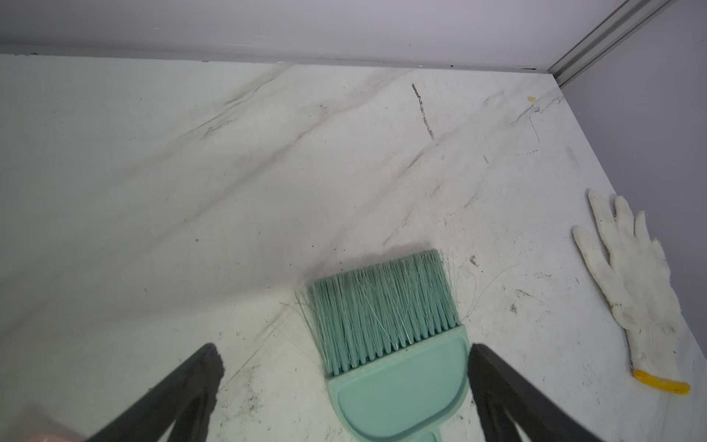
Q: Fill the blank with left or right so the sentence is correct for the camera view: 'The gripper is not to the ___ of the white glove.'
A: right
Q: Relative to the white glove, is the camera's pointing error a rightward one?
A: no
